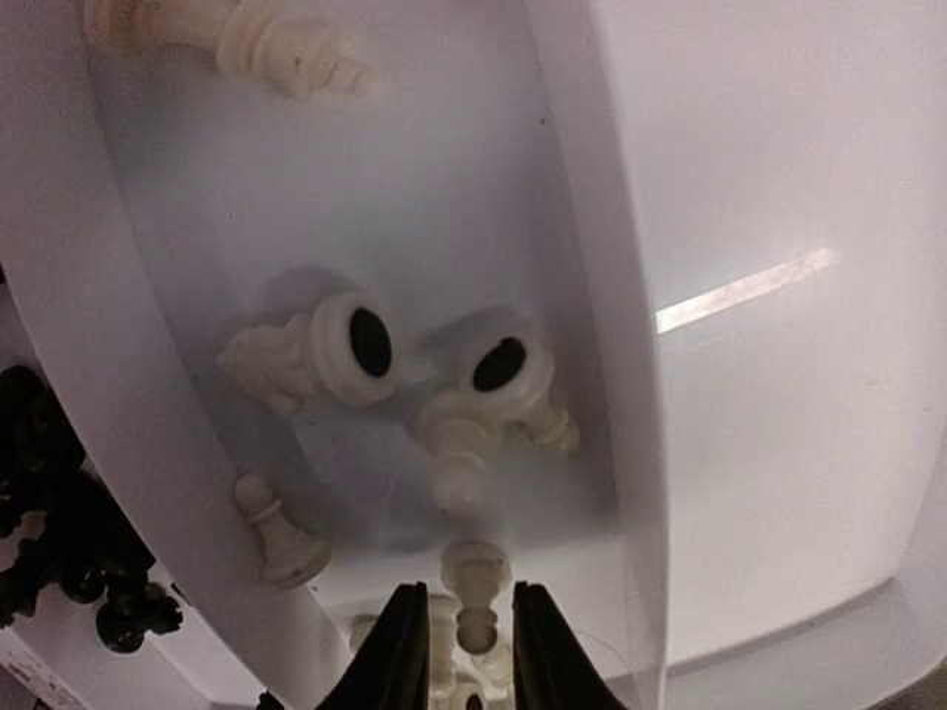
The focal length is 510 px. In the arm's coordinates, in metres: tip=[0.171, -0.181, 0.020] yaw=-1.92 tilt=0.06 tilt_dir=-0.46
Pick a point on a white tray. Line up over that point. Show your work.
White tray: pixel (740, 444)
Spot straight below the gripper: (471, 603)
Error right in the image: about 0.058 m
Error up in the image: about 0.028 m
Image right, in the arm's axes = (cos(yaw), sin(yaw)) = (cos(-1.92), sin(-1.92)) = (-0.342, -0.940)
Image up, in the arm's axes = (-sin(yaw), cos(yaw)) = (0.940, -0.342)
Move = error right * image right + error up * image up = 0.058 * (-0.342, -0.940) + 0.028 * (0.940, -0.342) = (0.006, -0.064) m
Goal = tip + move = (0.171, -0.181) + (0.006, -0.064) = (0.177, -0.245) m
Distance to move = sqrt(0.006^2 + (-0.064)^2) = 0.064 m
Lined up before the move (within 0.02 m)? 0.064 >= 0.02, so no
